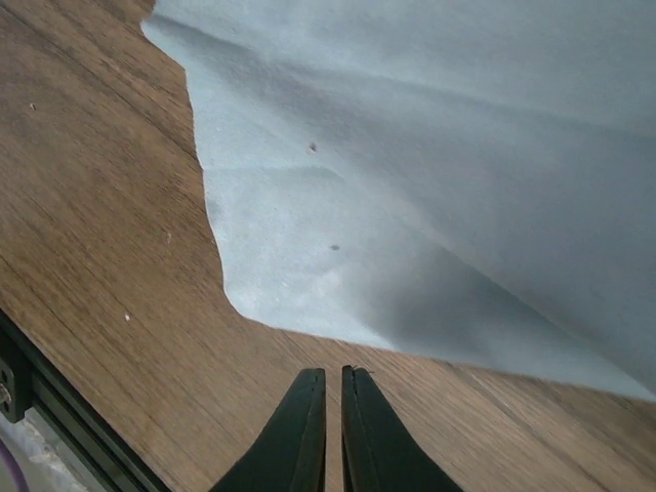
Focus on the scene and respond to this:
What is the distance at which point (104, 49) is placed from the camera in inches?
5.05

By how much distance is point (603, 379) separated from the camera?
0.278 feet

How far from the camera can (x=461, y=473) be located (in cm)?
11.1

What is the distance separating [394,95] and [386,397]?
0.082m

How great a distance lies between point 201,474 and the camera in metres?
0.188

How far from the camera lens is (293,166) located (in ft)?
0.349

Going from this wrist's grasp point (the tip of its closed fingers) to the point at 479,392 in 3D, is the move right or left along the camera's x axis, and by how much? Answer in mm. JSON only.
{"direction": "right", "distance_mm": 37}

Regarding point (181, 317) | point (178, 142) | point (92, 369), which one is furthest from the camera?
point (92, 369)

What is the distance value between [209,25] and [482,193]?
0.269 ft

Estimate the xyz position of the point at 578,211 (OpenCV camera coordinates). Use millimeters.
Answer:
(49, -7, 77)

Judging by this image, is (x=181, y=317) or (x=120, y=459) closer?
(x=181, y=317)

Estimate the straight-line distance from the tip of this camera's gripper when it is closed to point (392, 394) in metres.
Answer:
0.028

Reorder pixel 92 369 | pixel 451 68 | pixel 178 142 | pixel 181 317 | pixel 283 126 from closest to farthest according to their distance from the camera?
1. pixel 451 68
2. pixel 283 126
3. pixel 178 142
4. pixel 181 317
5. pixel 92 369

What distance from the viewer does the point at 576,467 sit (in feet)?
0.309

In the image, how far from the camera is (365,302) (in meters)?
0.109

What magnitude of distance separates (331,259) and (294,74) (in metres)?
0.048

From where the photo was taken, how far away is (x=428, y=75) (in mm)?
83

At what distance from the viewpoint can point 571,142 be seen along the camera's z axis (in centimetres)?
7.4

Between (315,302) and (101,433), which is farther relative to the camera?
(101,433)

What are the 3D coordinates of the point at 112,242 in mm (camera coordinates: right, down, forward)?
(-87, -1, 162)

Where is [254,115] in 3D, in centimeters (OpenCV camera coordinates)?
(-1.9, -3.5, 10.7)

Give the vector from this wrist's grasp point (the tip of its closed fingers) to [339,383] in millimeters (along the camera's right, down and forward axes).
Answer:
(3, 8, 29)

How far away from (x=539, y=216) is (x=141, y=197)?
0.126 m

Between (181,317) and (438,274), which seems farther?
(181,317)

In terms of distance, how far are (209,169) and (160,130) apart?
0.075 ft

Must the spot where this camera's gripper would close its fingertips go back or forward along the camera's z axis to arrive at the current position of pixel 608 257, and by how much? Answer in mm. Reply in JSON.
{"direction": "back", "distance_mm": 18}

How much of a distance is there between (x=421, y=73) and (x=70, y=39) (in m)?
0.124
